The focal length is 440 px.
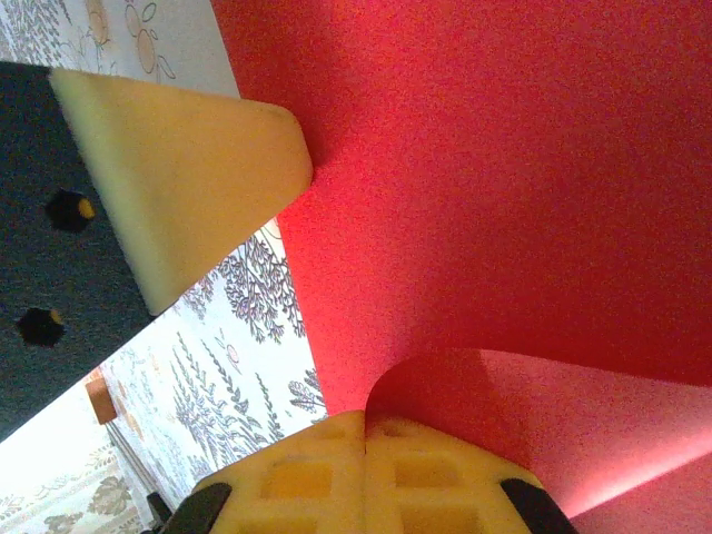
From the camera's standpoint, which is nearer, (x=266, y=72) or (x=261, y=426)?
(x=266, y=72)

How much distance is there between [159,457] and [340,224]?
36.2 centimetres

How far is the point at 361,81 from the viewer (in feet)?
0.240

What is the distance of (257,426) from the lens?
165mm

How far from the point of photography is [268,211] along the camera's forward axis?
7.7 centimetres

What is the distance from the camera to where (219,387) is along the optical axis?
0.182m

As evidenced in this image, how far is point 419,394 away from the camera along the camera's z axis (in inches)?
3.14

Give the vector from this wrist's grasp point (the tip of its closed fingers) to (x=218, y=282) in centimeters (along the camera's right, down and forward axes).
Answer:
(-4.9, -3.0, 5.3)

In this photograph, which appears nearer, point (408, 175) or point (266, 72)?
point (408, 175)

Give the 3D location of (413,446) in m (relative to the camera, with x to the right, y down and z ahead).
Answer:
(0.009, 0.030, 0.073)

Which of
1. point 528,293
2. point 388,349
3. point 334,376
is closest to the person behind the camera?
point 528,293

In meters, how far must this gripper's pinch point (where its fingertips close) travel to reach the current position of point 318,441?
0.020

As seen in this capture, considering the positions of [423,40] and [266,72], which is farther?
[266,72]

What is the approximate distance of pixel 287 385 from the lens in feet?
0.439

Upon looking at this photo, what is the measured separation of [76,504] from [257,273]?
2.308 feet

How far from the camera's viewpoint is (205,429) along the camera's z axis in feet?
0.731

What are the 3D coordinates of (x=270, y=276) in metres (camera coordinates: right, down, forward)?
(-0.024, 0.003, 0.119)

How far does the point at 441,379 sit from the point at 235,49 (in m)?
0.083

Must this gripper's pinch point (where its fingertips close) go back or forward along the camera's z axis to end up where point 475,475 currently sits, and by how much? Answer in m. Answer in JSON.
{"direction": "back", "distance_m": 0.029}

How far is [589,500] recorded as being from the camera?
0.062m

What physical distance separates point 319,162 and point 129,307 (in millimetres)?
44

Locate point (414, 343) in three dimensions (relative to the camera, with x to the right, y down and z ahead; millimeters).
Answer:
(10, 14, 80)

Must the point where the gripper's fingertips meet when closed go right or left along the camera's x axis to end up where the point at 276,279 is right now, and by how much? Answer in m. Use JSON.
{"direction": "left", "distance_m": 0.023}

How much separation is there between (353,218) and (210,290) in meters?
0.090

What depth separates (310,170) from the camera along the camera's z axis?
0.087 meters

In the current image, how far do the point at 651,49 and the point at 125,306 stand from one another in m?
0.073

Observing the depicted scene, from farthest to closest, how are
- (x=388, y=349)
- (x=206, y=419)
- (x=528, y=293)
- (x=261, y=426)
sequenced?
(x=206, y=419) → (x=261, y=426) → (x=388, y=349) → (x=528, y=293)
